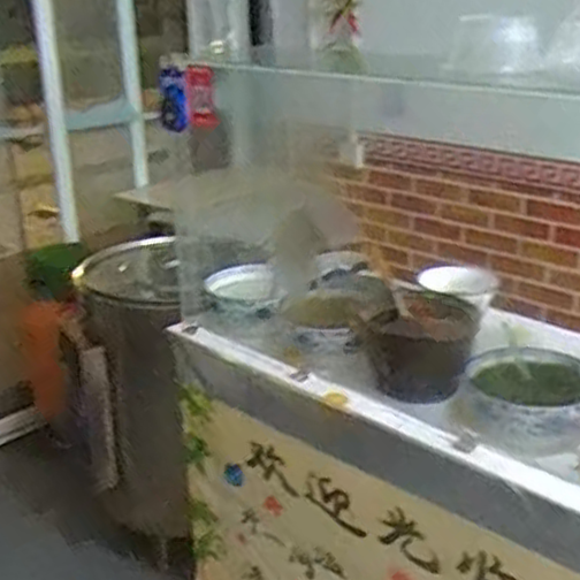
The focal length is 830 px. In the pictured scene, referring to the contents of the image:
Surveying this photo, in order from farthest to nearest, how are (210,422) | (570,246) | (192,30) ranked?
(570,246) → (210,422) → (192,30)

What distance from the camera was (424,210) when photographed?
2715mm

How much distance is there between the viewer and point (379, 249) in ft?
9.19

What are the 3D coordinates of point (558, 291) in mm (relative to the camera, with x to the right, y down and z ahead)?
(805, 5, 2461)

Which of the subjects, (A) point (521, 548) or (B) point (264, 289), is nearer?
(A) point (521, 548)

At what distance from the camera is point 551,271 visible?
2.50 metres

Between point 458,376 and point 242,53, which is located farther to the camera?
point 242,53

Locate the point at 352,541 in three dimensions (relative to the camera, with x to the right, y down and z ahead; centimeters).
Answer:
(12.2, 48.8, 159.7)

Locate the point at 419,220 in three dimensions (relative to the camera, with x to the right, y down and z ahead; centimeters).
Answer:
(43.2, -23.2, 275.9)

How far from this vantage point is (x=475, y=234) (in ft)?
8.62

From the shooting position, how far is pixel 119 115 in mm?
2755

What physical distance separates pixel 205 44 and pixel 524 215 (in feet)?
4.10

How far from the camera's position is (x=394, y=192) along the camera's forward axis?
274.7cm

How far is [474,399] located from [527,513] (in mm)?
223

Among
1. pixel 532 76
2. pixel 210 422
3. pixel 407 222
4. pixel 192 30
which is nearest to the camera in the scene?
pixel 532 76

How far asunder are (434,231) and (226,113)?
2.592 ft

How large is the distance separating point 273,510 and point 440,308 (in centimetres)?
57.3

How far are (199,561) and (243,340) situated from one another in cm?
62.3

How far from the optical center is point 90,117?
8.773 feet

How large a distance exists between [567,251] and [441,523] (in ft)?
4.27

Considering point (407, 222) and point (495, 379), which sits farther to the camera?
point (407, 222)

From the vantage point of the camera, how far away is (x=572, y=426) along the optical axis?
1292 millimetres

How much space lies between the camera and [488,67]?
1.30m
